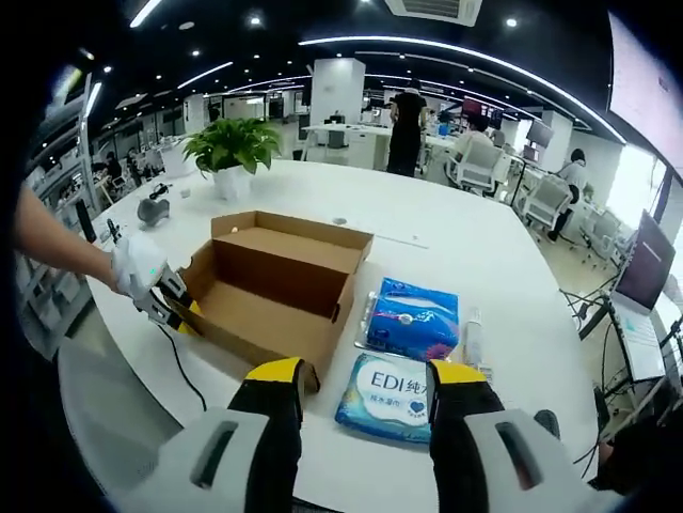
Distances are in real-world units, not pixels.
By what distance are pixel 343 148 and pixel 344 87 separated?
6.213 ft

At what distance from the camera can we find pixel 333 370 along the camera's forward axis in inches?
11.66

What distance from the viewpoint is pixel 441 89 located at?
4.559 metres

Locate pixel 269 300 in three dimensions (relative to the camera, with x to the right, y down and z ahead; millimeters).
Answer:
(-162, 72, 381)

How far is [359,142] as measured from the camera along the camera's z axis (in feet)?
9.650

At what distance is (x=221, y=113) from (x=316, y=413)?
24.574 feet

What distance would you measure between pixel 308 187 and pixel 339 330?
0.667m

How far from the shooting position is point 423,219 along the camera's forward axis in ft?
2.250

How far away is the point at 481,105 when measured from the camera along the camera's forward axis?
2.270 meters

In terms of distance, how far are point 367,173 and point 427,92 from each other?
5.954m

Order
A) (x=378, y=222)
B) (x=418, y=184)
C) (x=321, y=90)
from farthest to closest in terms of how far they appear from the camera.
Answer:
1. (x=321, y=90)
2. (x=418, y=184)
3. (x=378, y=222)

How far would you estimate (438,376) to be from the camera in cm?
8.7

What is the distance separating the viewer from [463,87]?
4320 mm

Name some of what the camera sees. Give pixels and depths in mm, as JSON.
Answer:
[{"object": "table", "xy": [470, 267], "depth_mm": 510}]

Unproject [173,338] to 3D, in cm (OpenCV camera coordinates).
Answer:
(-33.2, 13.7, 28.2)

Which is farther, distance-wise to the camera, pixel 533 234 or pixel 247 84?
pixel 247 84

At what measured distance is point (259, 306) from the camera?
0.371 metres

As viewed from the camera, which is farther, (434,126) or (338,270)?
(434,126)
